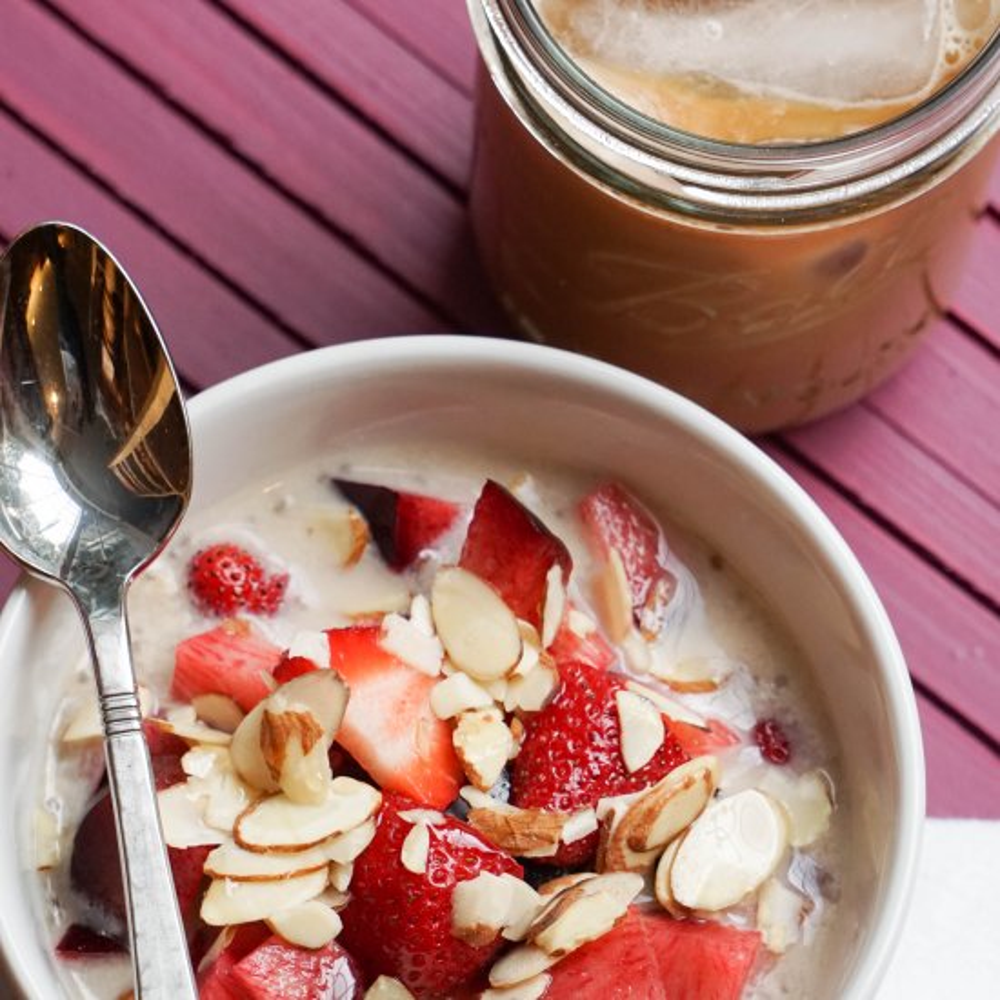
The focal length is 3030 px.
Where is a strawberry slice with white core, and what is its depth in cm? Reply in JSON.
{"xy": [393, 720], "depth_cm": 40.4}
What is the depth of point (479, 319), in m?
0.468
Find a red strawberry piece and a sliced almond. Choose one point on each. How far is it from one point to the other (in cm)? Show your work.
Red strawberry piece: pixel (580, 753), depth ≈ 40.5 cm
Sliced almond: pixel (306, 817), depth ≈ 39.5 cm
Offset across the image ≈ 3.7 cm
Depth offset = 40.5 - 39.5 = 1.0 cm
Straight-line distance = √(offset across the image² + depth offset²) = √(3.7² + 1.0²) = 3.8 cm
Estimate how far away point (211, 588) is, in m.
0.416
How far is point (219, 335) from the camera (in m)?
0.464
